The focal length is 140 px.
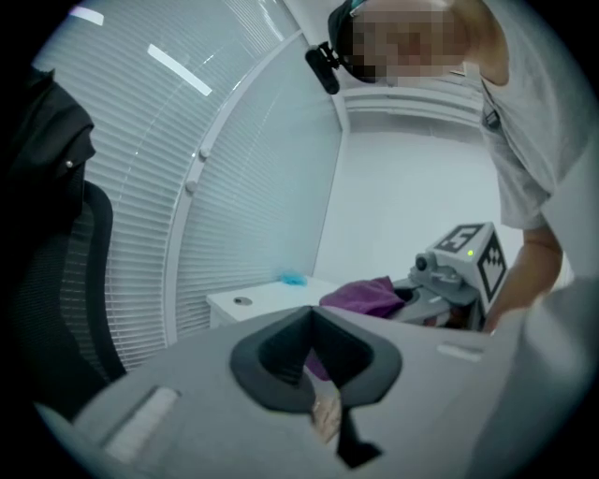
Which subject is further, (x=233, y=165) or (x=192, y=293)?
(x=233, y=165)

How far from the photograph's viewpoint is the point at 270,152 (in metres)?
0.597

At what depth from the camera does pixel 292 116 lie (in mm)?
663

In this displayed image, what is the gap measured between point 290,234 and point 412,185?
4.459 ft

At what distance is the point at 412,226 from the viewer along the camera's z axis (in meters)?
1.139

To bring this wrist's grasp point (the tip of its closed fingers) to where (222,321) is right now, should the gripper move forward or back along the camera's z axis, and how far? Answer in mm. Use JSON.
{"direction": "forward", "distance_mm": 265}

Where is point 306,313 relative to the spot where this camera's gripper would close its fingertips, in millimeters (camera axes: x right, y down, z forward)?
(-6, 3, -12)

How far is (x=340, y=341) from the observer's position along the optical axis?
7.2 cm

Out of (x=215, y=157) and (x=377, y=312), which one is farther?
(x=215, y=157)

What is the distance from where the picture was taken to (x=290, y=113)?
0.644 metres

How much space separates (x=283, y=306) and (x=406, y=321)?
48.4cm

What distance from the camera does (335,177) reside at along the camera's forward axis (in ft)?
4.735

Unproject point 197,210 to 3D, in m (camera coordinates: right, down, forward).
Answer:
(-0.336, -0.090, 0.378)

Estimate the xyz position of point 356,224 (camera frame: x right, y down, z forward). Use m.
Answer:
(0.510, -0.130, 1.316)

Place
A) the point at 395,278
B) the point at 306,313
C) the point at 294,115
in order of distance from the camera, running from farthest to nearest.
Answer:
the point at 395,278 > the point at 294,115 > the point at 306,313

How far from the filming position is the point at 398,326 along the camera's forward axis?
0.210 ft

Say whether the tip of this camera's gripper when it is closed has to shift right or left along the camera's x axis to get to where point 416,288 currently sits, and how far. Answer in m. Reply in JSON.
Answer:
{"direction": "right", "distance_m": 0.117}

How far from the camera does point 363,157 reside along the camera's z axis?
4.735 ft

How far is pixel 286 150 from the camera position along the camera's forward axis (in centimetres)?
69.5

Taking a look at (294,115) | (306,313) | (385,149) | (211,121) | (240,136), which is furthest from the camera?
(385,149)

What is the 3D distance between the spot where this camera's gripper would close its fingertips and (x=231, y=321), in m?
0.370

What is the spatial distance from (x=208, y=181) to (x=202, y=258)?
0.261 metres

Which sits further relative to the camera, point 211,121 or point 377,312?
point 211,121

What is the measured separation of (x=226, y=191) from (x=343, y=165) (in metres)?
1.446

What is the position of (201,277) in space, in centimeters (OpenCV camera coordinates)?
(-35.4, 13.6, 41.8)

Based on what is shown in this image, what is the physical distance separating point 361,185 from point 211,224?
142.1cm

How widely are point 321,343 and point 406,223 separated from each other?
1.461 meters
